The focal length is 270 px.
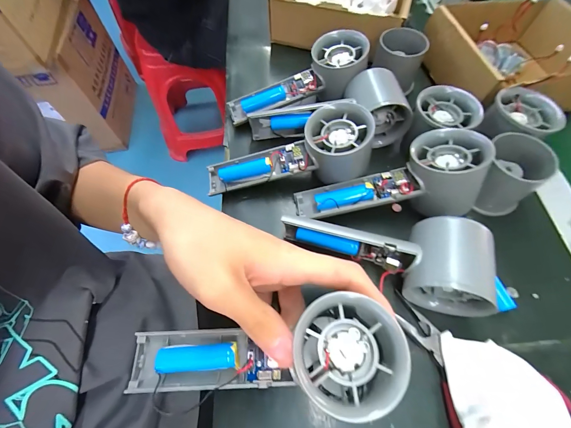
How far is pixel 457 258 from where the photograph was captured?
18.0 cm

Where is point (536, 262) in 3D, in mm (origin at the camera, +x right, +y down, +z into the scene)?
(212, 41, 232)

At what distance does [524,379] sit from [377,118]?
231mm

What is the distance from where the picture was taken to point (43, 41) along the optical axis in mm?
811

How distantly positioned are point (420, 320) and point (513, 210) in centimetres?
14.1

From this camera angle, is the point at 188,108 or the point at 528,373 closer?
the point at 528,373

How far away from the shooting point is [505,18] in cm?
32.0

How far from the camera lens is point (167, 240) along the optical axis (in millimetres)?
161

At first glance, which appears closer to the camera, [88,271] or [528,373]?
[528,373]

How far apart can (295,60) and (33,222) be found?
0.346 m

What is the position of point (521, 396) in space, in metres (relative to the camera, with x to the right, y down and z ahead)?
(0.154, 0.119, 0.180)

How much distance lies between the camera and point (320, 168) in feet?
0.823

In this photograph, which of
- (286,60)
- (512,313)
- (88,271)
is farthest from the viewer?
(286,60)

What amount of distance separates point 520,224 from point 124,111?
1.336 meters

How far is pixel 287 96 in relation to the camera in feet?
0.985

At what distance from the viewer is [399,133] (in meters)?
0.280

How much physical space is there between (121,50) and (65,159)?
1.350m

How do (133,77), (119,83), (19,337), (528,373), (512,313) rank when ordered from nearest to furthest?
(528,373) → (512,313) → (19,337) → (119,83) → (133,77)

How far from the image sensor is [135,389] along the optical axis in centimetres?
16.9

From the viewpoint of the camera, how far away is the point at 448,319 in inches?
8.47

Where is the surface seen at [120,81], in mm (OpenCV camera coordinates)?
(-720, -580, 1200)

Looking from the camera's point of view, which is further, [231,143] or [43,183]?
[231,143]

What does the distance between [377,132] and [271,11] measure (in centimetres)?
20.3
